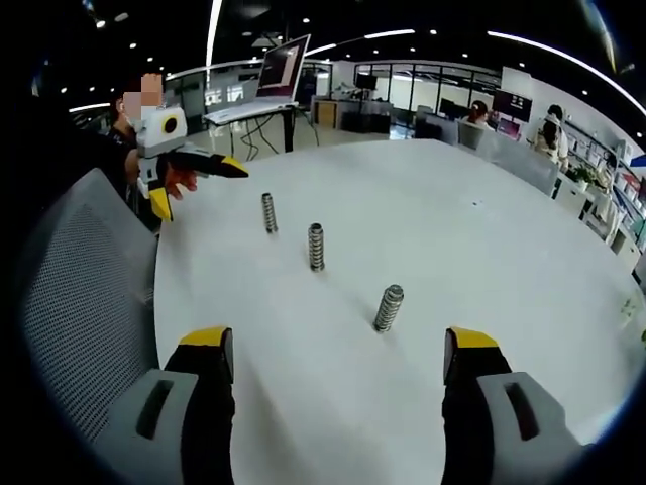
**Camera distance of the spot at [400, 300]?
A: 0.084 metres
B: 0.151 metres**
B

**If I drew a straight line from the spot at [266, 74] to the spot at [400, 300], how long would it be?
A: 1.602 metres
B: 0.902 metres**
B

**Measure the straight-line distance from the spot at [343, 262] to the spot at [295, 346].
A: 0.169 metres
B: 0.117 metres
C: 0.244 metres**
B

**Estimate depth: the spot at [273, 382].
A: 0.288 metres
B: 0.595 metres
C: 0.139 metres**
C

**Give an estimate of the distance between the spot at [402, 371] and the spot at [273, 382].
A: 0.158 metres
B: 0.072 metres
C: 0.048 metres
D: 0.106 metres**
D

**Taking the spot at [343, 262] as the reference, how far behind it is the spot at [426, 125] in depth?
A: 4.899 metres
B: 3.010 metres**
B

**Checking: how far is the spot at [402, 371] from my camera right now?
A: 0.061 metres
B: 0.095 metres
C: 0.148 metres
D: 0.039 metres**
C

**The spot at [266, 74] is how far from the camera?
A: 0.182 metres
B: 0.633 metres
C: 0.339 metres**
B

